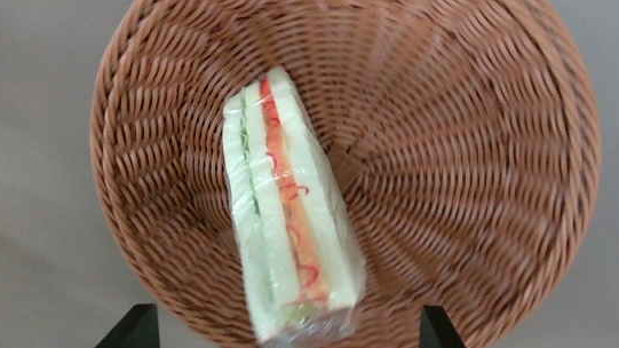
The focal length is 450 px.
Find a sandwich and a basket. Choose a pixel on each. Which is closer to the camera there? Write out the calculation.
Sandwich: pixel (290, 221), depth ≈ 21.6 cm
Basket: pixel (449, 118), depth ≈ 27.7 cm
Comparison: 21.6 < 27.7
Closer to the camera: sandwich
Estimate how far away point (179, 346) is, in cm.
39.4
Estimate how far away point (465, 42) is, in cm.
25.5
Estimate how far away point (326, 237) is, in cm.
21.1
